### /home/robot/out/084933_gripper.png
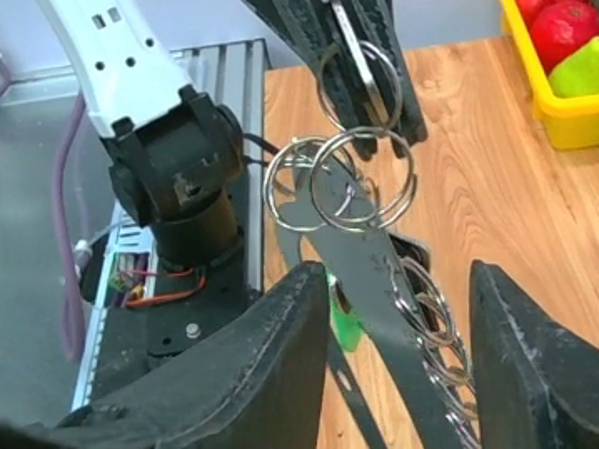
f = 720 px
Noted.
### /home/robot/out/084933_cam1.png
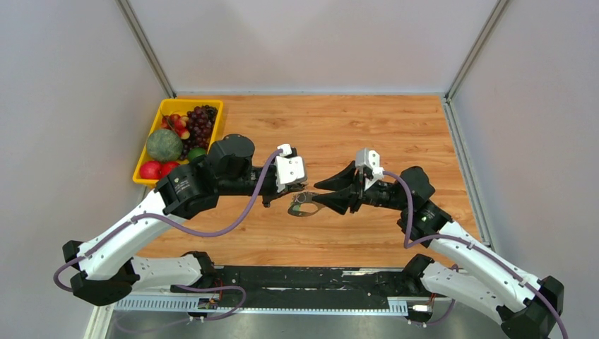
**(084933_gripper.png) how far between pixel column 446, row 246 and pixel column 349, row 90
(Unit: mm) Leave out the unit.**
432

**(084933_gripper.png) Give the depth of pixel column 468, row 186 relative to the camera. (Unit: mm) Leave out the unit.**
601

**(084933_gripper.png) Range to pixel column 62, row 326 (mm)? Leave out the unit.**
574

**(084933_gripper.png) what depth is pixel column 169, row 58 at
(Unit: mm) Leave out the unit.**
475

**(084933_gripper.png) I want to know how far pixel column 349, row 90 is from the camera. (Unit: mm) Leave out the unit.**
143

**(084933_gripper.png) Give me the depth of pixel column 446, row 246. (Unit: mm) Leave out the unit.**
559

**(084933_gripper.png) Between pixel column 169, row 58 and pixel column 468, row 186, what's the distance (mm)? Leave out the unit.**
270

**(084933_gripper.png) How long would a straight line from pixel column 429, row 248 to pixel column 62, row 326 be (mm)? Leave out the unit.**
285

